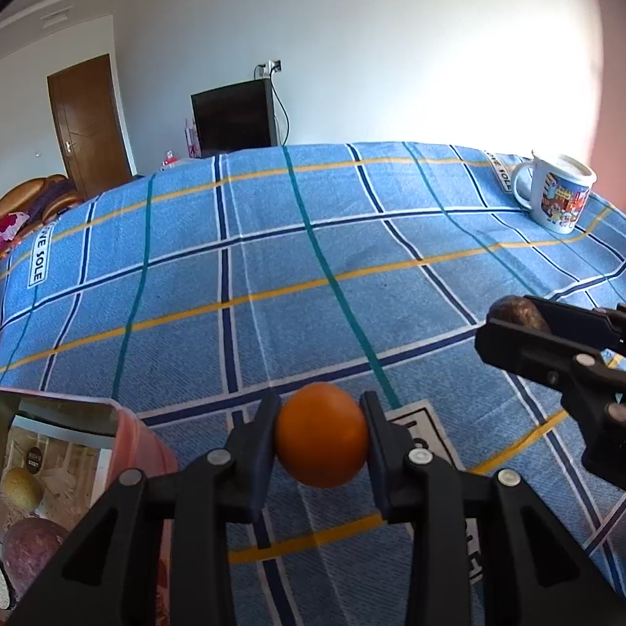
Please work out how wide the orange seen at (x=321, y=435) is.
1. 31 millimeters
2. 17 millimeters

1

